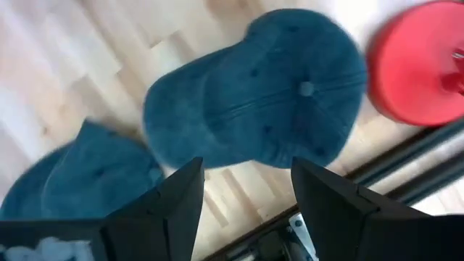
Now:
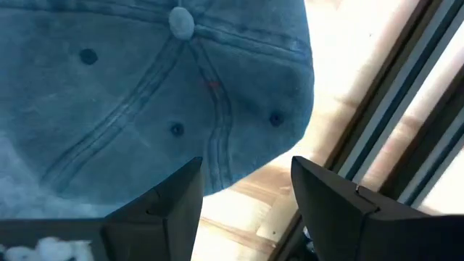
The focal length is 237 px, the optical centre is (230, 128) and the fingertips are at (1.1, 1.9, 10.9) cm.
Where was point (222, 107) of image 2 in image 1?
[294, 134]
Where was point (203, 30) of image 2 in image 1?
[314, 99]
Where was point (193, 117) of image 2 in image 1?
[278, 128]
